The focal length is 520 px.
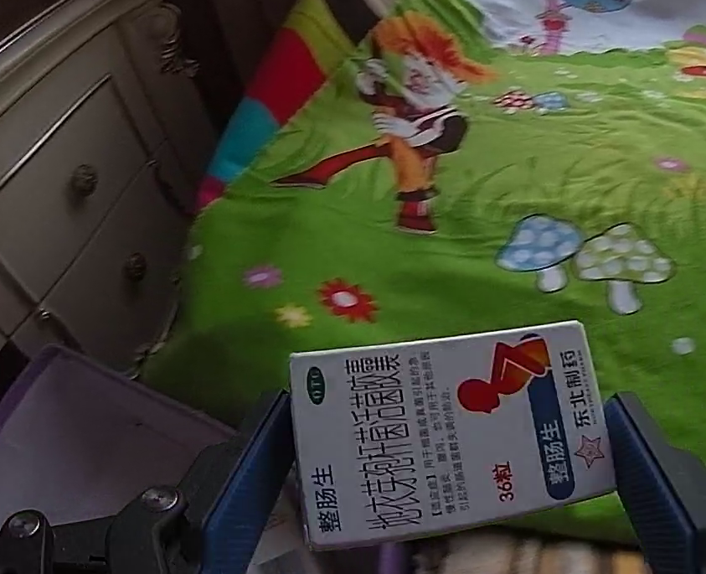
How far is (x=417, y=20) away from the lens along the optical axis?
44.6 centimetres

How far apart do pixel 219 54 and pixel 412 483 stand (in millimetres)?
550

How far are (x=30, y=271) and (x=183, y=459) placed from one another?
0.683 ft

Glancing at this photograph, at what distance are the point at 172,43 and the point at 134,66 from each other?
0.156 feet

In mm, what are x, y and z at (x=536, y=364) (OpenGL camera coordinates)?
(39, -17, -104)

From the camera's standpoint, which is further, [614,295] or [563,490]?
[614,295]

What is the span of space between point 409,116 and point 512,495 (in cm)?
37.1

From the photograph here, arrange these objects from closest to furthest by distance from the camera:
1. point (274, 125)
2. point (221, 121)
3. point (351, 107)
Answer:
point (274, 125) < point (351, 107) < point (221, 121)

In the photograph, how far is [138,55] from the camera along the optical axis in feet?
1.537

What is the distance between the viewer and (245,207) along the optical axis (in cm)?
33.4

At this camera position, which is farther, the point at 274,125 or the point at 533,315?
the point at 274,125

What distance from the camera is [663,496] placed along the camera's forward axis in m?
0.072

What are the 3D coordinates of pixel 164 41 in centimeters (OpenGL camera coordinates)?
(-21.0, 25.1, -47.9)

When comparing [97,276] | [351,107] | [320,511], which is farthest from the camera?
[97,276]

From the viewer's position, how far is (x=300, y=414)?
0.333 ft

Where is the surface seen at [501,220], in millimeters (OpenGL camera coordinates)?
(92, 41, -312)

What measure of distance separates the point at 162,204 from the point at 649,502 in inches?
21.57

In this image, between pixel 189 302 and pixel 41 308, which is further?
pixel 41 308

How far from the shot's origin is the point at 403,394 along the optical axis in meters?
0.102

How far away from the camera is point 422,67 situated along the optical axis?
43.7 centimetres

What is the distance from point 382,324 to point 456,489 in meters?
0.178

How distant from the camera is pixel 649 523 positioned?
0.253 feet

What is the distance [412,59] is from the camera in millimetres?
434
